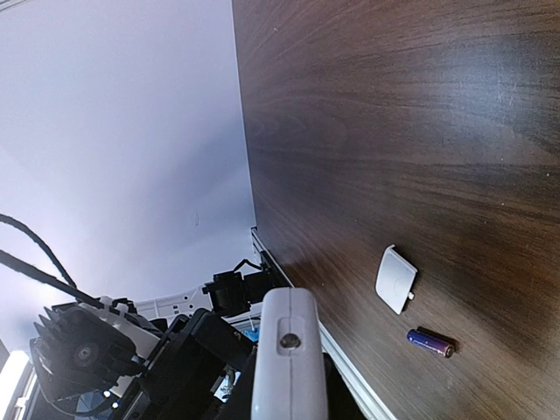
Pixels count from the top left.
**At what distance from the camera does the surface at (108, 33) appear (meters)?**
0.530 m

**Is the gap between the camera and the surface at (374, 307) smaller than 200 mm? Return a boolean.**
False

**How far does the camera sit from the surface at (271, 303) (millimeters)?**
85 mm

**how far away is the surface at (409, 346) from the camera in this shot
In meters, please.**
0.212 m

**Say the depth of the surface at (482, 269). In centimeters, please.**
13.7 cm

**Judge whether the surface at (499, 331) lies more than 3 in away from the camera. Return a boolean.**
True

